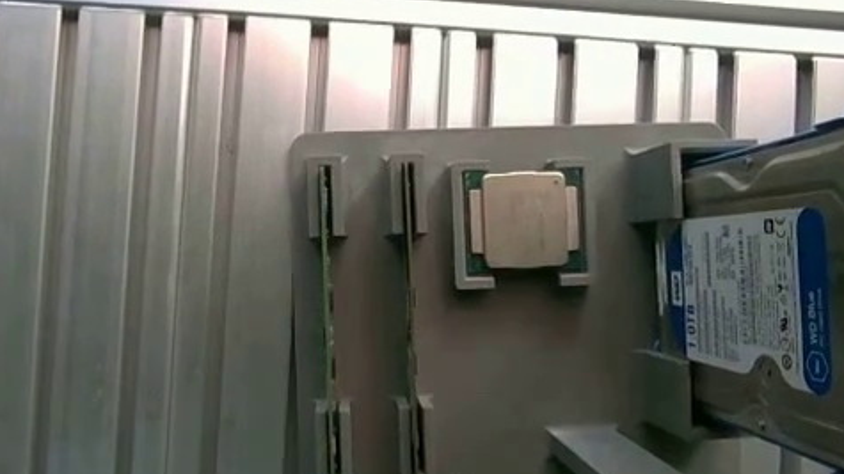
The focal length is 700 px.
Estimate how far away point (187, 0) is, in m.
0.33
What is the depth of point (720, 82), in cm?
34.5
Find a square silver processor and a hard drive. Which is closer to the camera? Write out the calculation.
Square silver processor: pixel (530, 212), depth ≈ 31.4 cm
Hard drive: pixel (795, 261), depth ≈ 22.6 cm
Depths: 22.6 < 31.4
Answer: hard drive
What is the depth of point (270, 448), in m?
0.32
